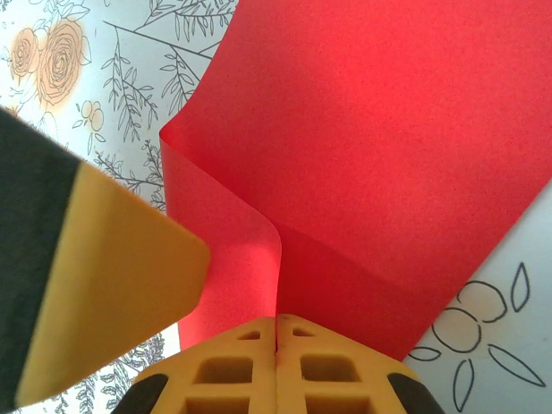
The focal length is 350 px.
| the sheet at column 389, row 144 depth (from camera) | 8 cm. |
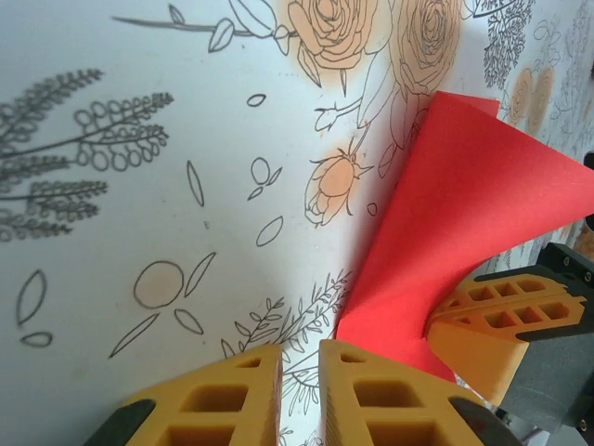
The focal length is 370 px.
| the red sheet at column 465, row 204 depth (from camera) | 9 cm. |
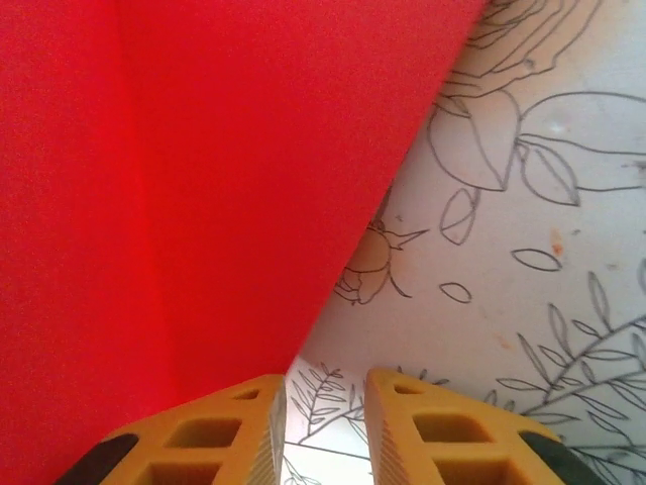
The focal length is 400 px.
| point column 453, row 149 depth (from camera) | 7 cm. |
